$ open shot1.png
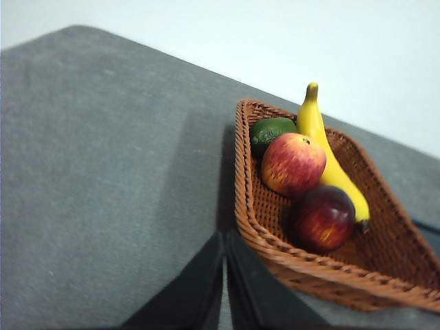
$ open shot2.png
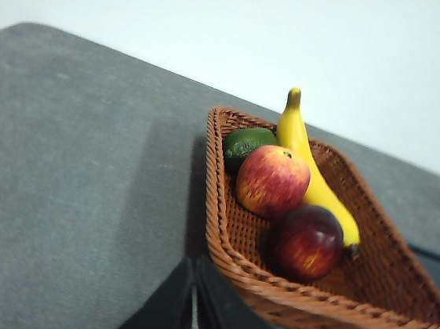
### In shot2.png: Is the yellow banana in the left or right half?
right

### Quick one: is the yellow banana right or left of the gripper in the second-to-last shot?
right

